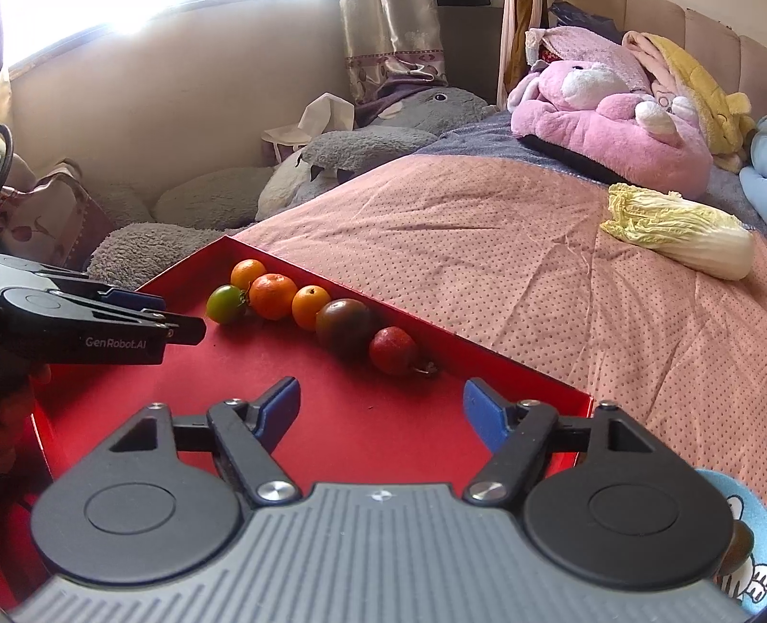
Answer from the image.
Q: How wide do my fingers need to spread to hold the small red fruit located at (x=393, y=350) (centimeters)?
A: 3.2 centimeters
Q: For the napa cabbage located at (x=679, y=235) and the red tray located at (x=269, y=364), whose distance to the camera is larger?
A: the napa cabbage
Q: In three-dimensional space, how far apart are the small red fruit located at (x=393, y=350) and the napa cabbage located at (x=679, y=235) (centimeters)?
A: 34.2 centimeters
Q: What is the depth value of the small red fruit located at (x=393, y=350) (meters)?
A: 0.219 meters
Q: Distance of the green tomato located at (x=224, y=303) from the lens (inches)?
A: 10.0 inches
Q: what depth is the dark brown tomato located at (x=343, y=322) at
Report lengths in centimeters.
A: 22.8 centimeters
